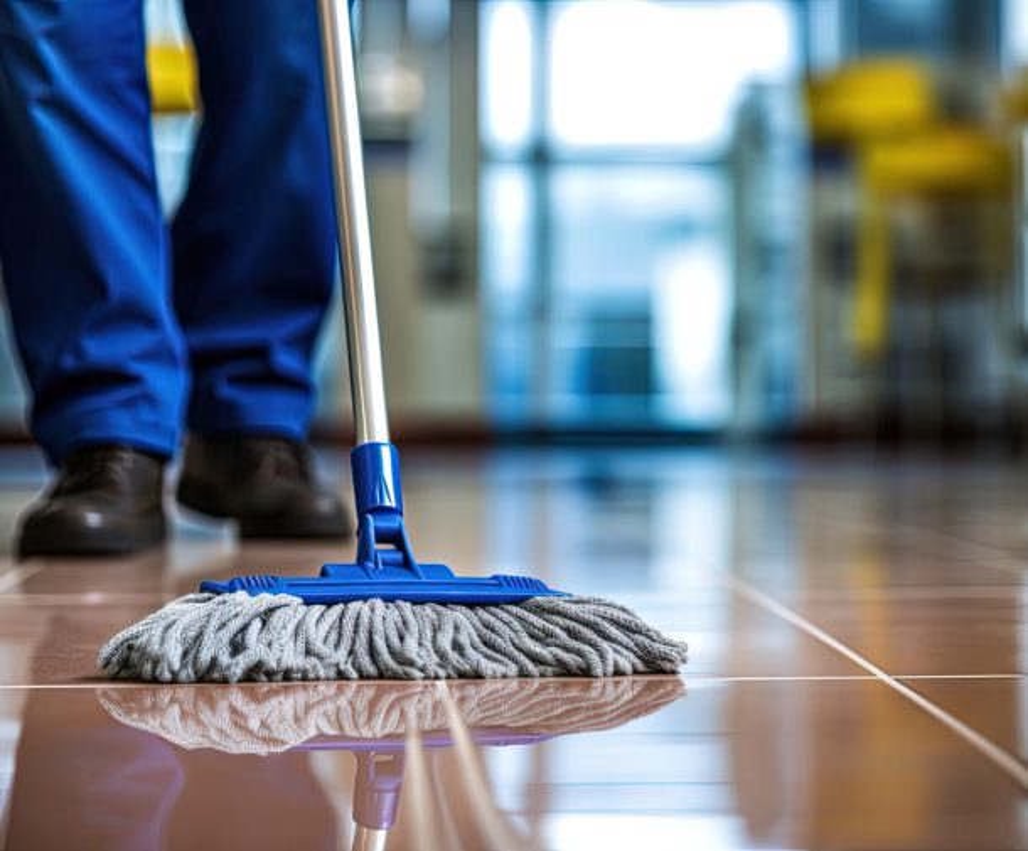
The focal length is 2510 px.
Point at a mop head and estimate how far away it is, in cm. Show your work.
Position in the image: (388, 642)
Endpoints: (100, 652), (681, 642)
Size in the image = √((681 - 100)² + (652 - 642)²) = 581 px
Real size ≈ 40.9 cm
Distance = focal length × real size / size in the image = 2510 × 40.9 / 581 = 176.7 cm
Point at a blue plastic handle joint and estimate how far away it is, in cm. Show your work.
Position in the image: (386, 555)
Endpoints: (204, 582), (565, 595)
Size in the image = √((565 - 204)² + (595 - 582)²) = 361 px
Real size ≈ 27.0 cm
Distance = focal length × real size / size in the image = 2510 × 27.0 / 361 = 187.7 cm
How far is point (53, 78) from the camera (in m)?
2.51
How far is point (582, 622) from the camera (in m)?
1.80
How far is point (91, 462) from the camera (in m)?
2.54
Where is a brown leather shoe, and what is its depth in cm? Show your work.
Position in the image: (260, 487)
Endpoints: (184, 460), (353, 523)
Size in the image = √((353 - 184)² + (523 - 460)²) = 180 px
Real size ≈ 19.5 cm
Distance = focal length × real size / size in the image = 2510 × 19.5 / 180 = 271.9 cm
